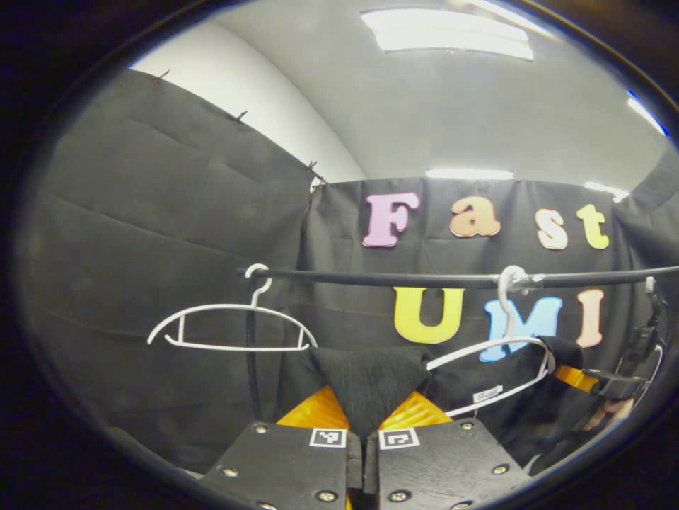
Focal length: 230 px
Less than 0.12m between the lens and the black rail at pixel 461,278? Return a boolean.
false
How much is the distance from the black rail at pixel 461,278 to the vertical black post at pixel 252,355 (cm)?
The segment joining the black rail at pixel 461,278 and the vertical black post at pixel 252,355 has a length of 45cm.
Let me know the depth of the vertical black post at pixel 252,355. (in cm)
The vertical black post at pixel 252,355 has a depth from the camera of 43cm.
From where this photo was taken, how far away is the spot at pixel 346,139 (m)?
From the lens, the spot at pixel 346,139 is about 2.28m away.
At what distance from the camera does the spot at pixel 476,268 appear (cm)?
Measured from the camera, the spot at pixel 476,268 is 83cm away.
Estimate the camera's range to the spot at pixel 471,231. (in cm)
The spot at pixel 471,231 lies at roughly 89cm from the camera.
